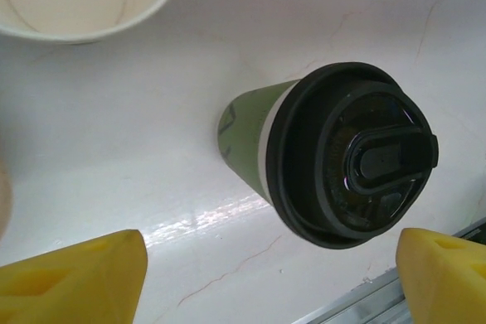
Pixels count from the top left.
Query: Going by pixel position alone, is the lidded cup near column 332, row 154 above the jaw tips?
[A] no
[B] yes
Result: [B] yes
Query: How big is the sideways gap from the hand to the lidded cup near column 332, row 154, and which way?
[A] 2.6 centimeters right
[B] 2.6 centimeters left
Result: [A] 2.6 centimeters right
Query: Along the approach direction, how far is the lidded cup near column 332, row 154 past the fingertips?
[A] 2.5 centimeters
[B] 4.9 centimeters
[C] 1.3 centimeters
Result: [B] 4.9 centimeters
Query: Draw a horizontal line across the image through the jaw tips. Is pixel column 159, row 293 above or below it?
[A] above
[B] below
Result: [B] below
